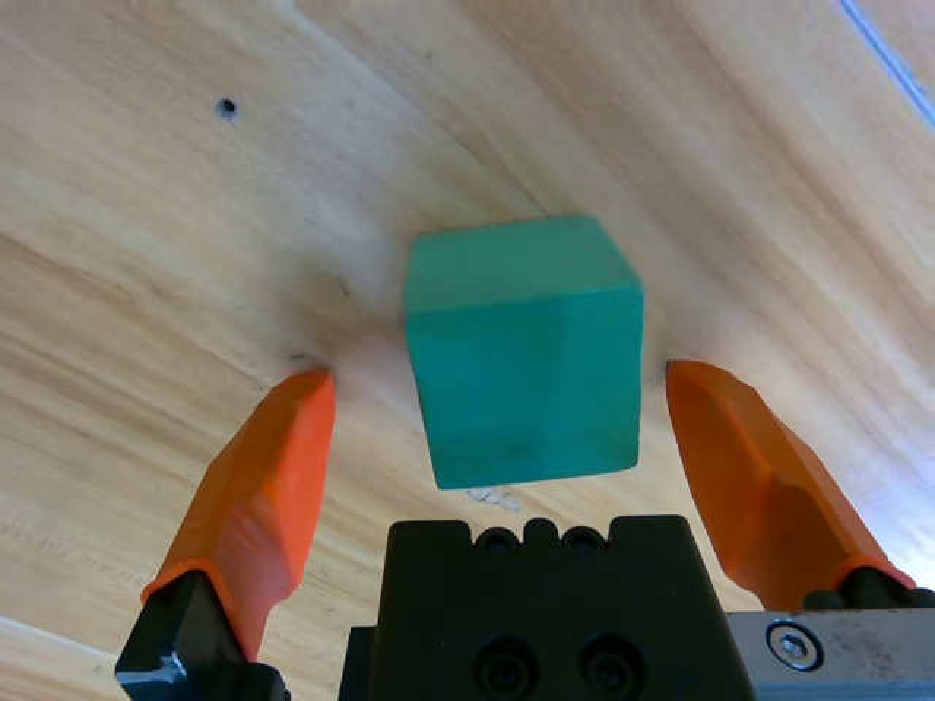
Question: will need to grip the teal-green cube, how wide is it
I need it in inches. Tell me briefly.
Answer: Looks like 1.6 in.

Question: depth of the teal-green cube
I need it in inches. Tell me briefly.
Answer: Somewhere near 3.8 in.

